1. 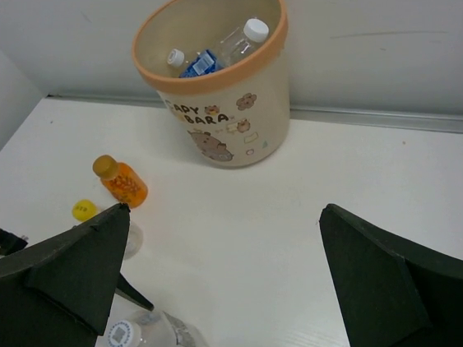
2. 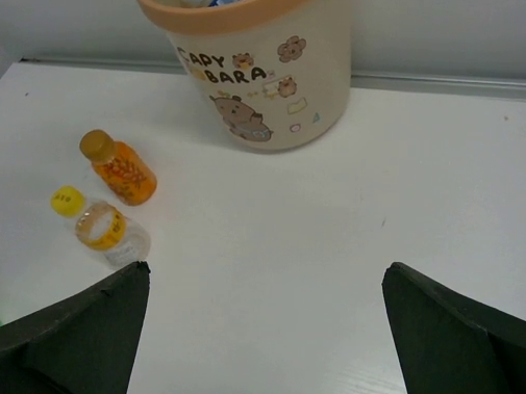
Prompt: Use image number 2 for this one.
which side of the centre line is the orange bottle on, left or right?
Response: left

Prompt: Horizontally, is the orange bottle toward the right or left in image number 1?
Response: left

